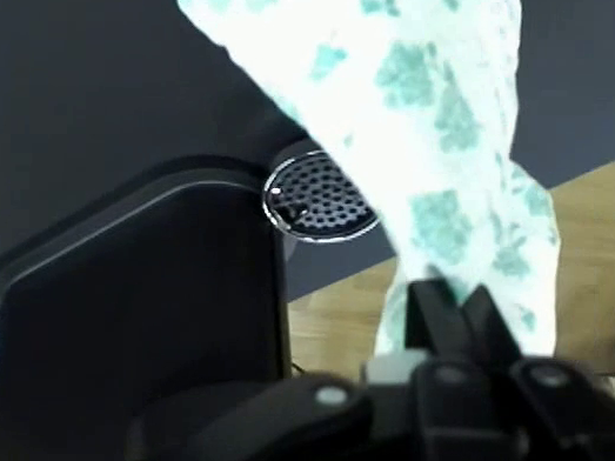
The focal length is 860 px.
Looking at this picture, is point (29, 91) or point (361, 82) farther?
point (29, 91)

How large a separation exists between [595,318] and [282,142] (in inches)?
64.96

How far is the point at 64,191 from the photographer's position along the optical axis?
2.071 feet

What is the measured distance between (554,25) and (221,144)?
0.774 ft

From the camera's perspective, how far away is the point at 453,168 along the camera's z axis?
0.16m

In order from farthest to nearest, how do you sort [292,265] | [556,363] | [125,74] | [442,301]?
[292,265], [125,74], [442,301], [556,363]

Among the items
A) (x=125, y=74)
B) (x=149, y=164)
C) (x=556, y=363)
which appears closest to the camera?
(x=556, y=363)

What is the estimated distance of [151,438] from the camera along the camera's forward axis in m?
0.49

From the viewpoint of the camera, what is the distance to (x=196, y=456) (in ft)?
0.35

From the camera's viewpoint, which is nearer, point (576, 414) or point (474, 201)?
point (576, 414)

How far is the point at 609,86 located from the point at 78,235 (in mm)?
400

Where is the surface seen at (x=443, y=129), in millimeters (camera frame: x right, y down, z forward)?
(26, -19, 165)

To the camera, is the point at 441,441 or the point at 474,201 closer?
the point at 441,441

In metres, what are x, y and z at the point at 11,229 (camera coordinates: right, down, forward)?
(-0.226, 0.000, 0.656)

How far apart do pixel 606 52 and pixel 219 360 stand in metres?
0.33

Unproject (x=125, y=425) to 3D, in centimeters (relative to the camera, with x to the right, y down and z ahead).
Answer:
(-11.5, 12.3, 54.0)

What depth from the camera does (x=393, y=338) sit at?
0.17m

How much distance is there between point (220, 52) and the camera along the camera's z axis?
55.3 centimetres

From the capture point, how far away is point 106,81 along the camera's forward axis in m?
0.56

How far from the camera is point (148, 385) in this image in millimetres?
547

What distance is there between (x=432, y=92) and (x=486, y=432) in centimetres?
7.8

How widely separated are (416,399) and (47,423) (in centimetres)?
50.2

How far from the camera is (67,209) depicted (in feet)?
2.12
